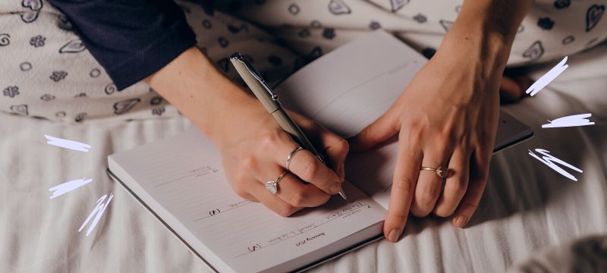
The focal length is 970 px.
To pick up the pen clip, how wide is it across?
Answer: 0.4 cm
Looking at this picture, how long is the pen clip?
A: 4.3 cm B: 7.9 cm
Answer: A: 4.3 cm
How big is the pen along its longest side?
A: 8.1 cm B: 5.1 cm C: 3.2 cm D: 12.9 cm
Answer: D: 12.9 cm
